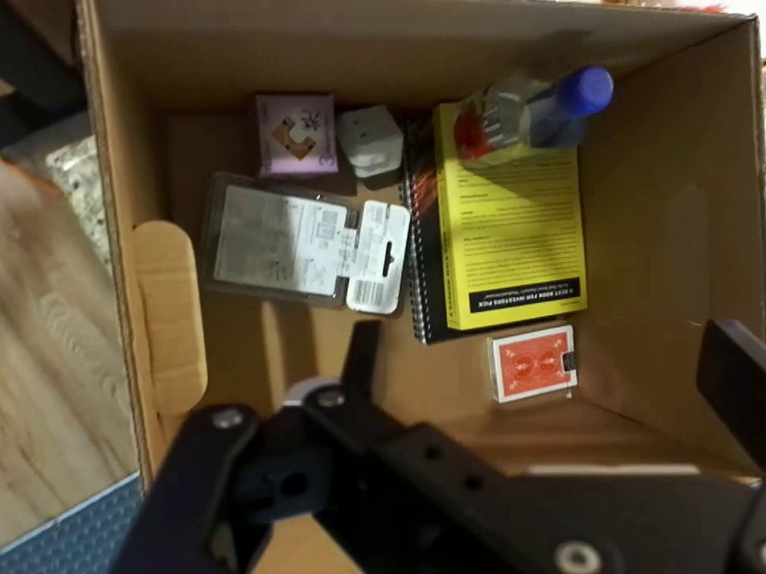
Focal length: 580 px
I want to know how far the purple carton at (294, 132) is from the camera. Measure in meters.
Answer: approximately 0.468 m
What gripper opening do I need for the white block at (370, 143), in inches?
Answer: approximately 2.1 in
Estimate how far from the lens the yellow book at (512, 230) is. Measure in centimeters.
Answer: approximately 56.2 cm
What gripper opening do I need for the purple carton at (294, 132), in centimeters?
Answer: approximately 5.9 cm
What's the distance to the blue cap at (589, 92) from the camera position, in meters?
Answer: approximately 0.372 m
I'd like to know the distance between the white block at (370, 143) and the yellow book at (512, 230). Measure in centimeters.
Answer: approximately 16.0 cm
